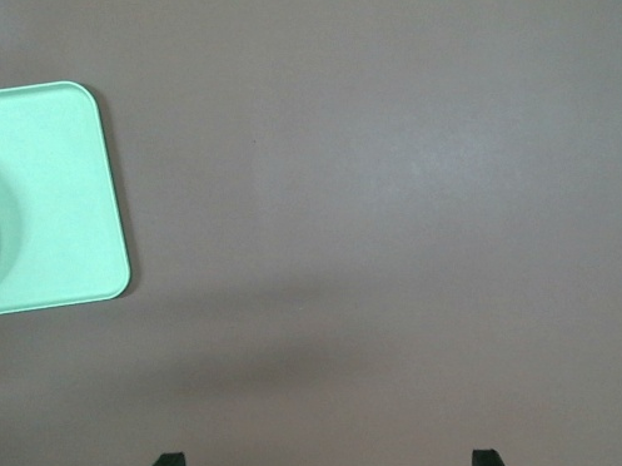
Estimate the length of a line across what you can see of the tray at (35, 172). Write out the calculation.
Actual size ≈ 26.8 cm
Opposite edges: (16, 87), (46, 306)
Size in the image = √((46 - 16)² + (306 - 87)²) = 221 px
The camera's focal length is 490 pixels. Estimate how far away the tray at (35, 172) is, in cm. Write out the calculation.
Depth = focal length · actual size / size in the image = 490 · 26.8 / 221 = 59.4 cm
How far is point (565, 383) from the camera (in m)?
0.641
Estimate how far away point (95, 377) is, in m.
0.631
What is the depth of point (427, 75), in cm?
58.7
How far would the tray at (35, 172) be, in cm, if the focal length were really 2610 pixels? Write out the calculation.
Depth = focal length · actual size / size in the image = 2610 · 26.8 / 221 = 316.5 cm
